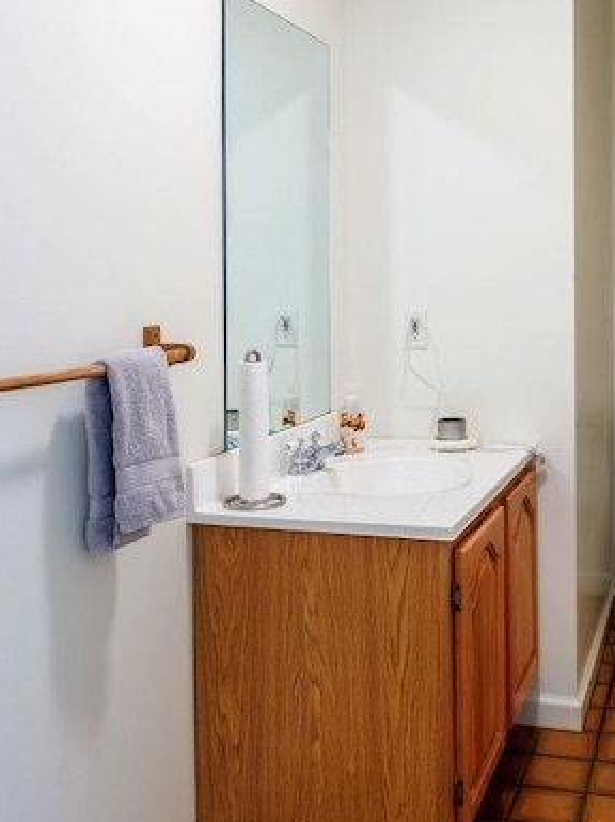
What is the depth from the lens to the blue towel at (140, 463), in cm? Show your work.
Opposite edges: (134, 351), (133, 541)
Real span across the line of sight ≈ 33.5 cm
Span in the image = √((134 − 133)² + (541 − 351)²) = 190 px
Focal length ≈ 980 px
Depth = focal length × real span ÷ span in the image = 980 × 33.5 ÷ 190 = 172.8 cm
